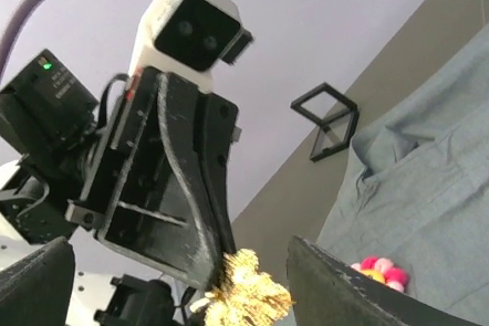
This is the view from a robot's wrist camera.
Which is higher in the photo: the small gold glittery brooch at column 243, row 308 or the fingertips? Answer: the fingertips
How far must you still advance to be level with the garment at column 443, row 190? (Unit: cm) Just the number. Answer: 17.4
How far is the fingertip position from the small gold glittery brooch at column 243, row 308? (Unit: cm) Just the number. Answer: 3.8
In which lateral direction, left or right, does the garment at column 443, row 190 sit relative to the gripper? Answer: right
